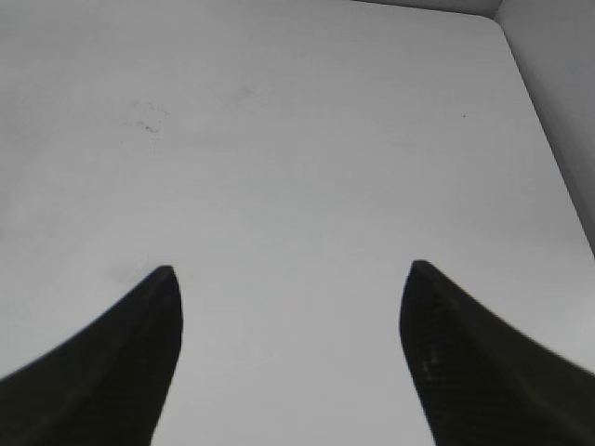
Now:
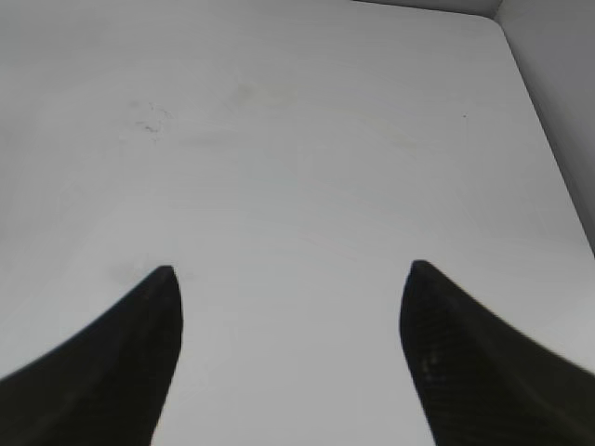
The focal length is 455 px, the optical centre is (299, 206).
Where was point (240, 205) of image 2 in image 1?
[239, 205]
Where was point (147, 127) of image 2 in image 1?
[146, 127]
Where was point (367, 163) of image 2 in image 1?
[367, 162]
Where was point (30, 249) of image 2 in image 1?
[29, 249]
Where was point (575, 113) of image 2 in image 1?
[575, 113]
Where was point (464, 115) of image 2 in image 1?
[463, 115]
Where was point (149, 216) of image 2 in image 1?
[148, 217]
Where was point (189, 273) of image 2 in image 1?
[188, 273]
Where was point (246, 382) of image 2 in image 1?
[246, 382]
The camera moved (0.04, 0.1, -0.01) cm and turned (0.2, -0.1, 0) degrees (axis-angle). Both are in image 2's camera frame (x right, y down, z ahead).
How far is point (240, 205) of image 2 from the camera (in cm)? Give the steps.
Same point in image 1: (239, 205)
Lens distortion: small
Corrected for the turn = (239, 205) rotated by (-0.2, 0.1, 0) degrees = (240, 207)
Shift in y = 207 − 205 = 2 px, too small to triangulate
Estimated depth ≈ 39.2 cm
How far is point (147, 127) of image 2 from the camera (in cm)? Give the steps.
Same point in image 1: (146, 127)
Lens distortion: small
Corrected for the turn = (146, 127) rotated by (-0.2, 0.1, 0) degrees = (147, 129)
Shift in y = 129 − 127 = 2 px, too small to triangulate
Estimated depth ≈ 43.8 cm
